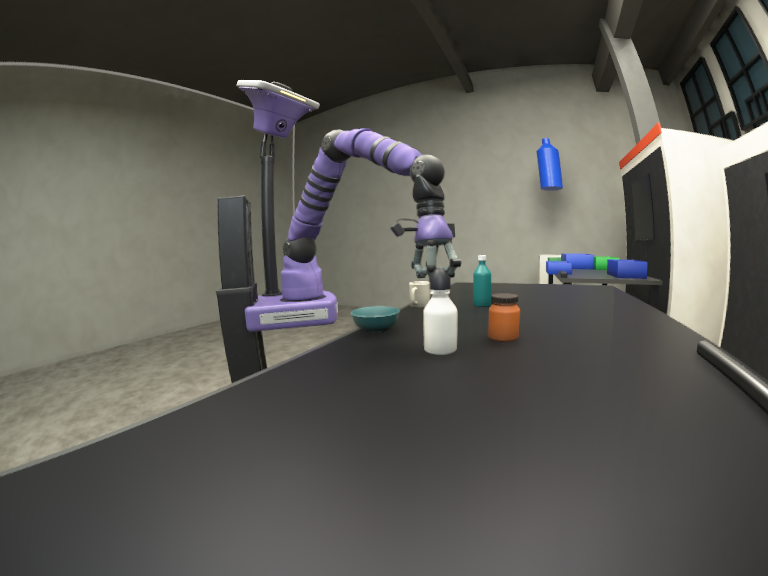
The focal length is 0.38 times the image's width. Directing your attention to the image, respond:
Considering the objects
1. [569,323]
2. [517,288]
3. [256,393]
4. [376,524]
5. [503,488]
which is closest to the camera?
[376,524]

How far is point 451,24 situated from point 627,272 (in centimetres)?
371.9

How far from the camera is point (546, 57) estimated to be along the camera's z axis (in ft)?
10.222

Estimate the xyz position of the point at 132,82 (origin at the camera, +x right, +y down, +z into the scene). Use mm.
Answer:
(-4020, -3285, 2575)

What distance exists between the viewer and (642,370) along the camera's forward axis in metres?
0.358

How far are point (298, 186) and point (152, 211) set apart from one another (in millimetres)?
3240

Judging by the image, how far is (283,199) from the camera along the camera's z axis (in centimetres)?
602.1

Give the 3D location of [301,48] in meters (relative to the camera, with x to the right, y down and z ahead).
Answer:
(-1.209, -3.509, 3.156)

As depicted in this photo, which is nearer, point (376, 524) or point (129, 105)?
point (376, 524)

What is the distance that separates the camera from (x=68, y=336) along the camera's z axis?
7.403 ft

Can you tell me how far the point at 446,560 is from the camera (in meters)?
0.139

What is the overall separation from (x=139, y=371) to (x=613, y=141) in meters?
6.924

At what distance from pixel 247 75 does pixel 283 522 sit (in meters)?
5.482

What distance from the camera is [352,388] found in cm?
43.8

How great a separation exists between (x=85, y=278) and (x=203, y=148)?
9.790 ft

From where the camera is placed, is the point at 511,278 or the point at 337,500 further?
the point at 511,278

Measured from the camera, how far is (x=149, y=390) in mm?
1904

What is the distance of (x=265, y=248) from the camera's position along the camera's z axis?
105.2 centimetres

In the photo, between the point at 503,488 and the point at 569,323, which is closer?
the point at 503,488

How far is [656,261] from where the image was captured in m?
1.847

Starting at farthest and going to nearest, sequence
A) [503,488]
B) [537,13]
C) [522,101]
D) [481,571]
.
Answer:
1. [522,101]
2. [537,13]
3. [503,488]
4. [481,571]

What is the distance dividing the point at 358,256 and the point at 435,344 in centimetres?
501.6

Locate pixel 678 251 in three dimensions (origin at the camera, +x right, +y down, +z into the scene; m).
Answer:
(2.386, -0.296, 1.495)
